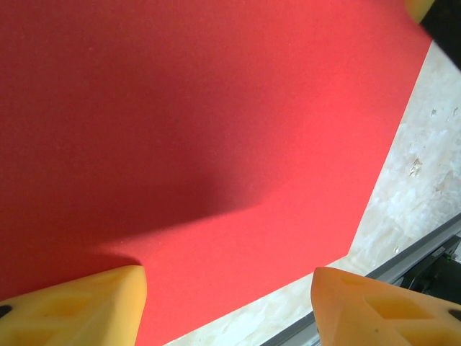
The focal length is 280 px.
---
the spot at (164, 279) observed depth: 10.1 cm
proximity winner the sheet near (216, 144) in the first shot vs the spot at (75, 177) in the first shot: The spot at (75, 177) in the first shot
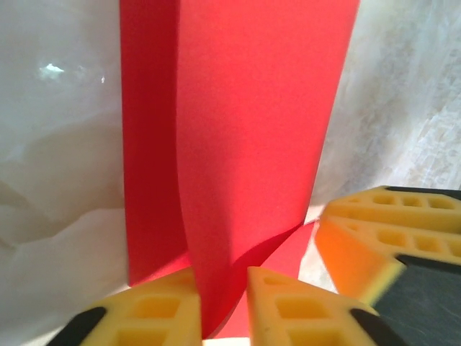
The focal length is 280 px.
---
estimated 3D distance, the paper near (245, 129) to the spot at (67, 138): 4.6 cm
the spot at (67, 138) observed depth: 6.5 cm
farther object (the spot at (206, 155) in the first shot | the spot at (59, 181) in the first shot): The spot at (206, 155) in the first shot
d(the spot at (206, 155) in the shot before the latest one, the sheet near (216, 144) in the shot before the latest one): 0.5 cm
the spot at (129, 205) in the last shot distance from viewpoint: 8.1 cm
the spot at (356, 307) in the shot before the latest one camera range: 6.4 cm
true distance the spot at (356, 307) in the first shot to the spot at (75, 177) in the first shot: 7.3 cm
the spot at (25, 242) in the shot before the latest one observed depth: 6.9 cm
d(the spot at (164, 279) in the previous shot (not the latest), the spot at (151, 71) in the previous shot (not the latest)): 7.0 cm
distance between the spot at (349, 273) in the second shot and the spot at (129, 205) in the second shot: 8.1 cm
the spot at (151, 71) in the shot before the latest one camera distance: 7.0 cm
